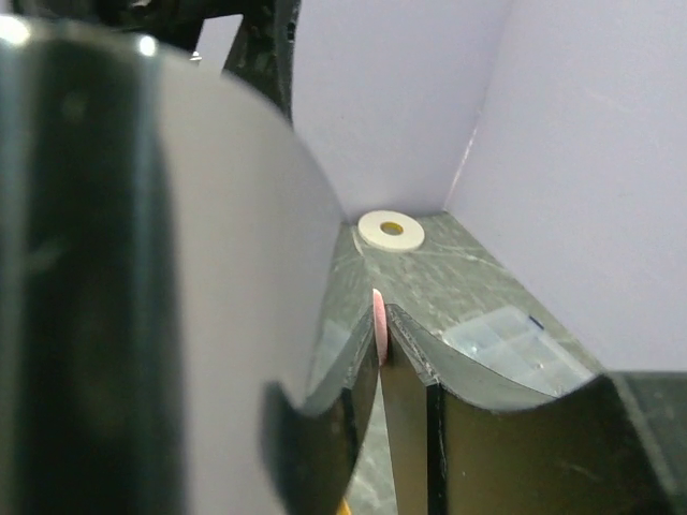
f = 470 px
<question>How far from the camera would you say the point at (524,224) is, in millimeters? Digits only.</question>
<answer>791</answer>
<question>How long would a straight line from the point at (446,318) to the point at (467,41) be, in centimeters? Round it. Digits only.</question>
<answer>45</answer>
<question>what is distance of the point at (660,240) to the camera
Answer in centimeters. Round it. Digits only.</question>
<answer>59</answer>
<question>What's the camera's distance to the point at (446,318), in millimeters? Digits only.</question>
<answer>703</answer>
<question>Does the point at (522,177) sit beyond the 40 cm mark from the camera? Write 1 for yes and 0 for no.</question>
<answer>1</answer>
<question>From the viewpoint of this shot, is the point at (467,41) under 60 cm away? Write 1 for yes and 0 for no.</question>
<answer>0</answer>
